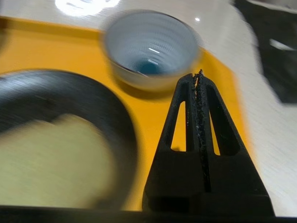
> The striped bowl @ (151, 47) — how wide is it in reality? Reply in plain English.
I'd say 11.2 centimeters.
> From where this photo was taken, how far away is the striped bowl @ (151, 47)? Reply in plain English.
Close to 31.6 centimeters.
